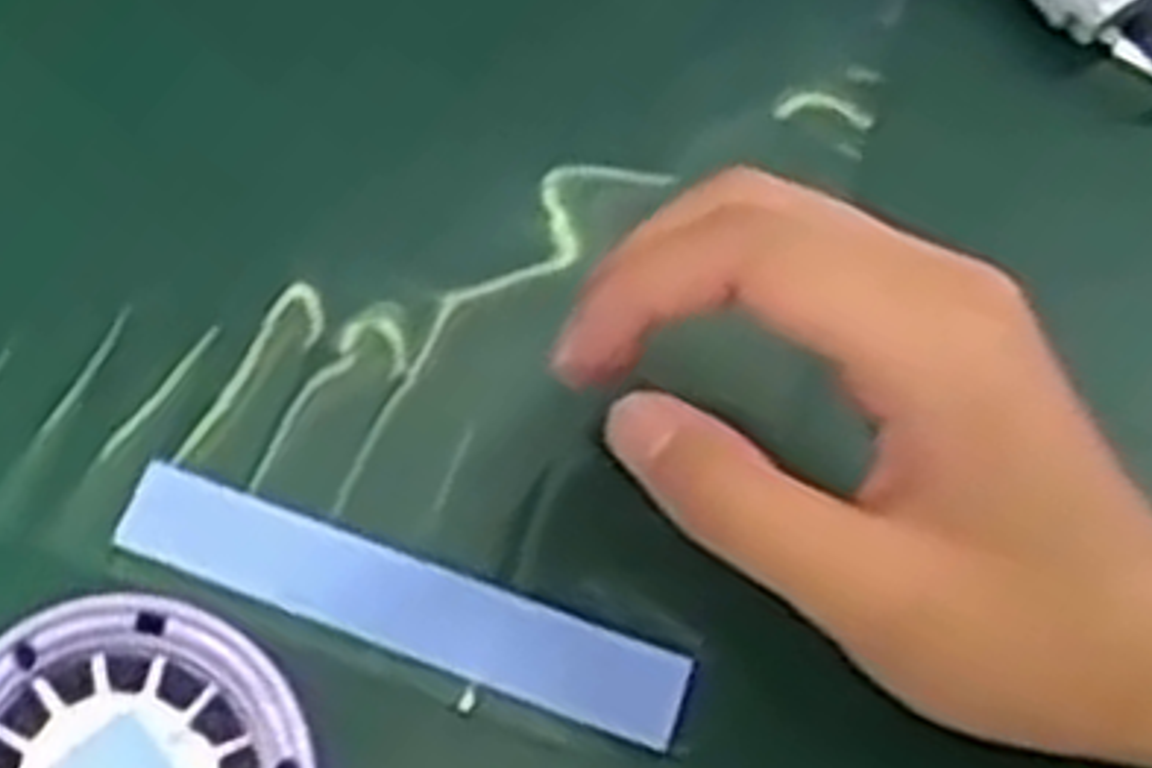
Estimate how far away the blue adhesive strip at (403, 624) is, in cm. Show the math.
Edge pixels: (126, 503), (683, 711)
True size ≈ 12.1 cm
Size in the image = √((683 − 126)² + (711 − 503)²) = 595 px
Focal length ≈ 2070 px
Depth = focal length × true size ÷ size in the image = 2070 × 12.1 ÷ 595 = 42.1 cm
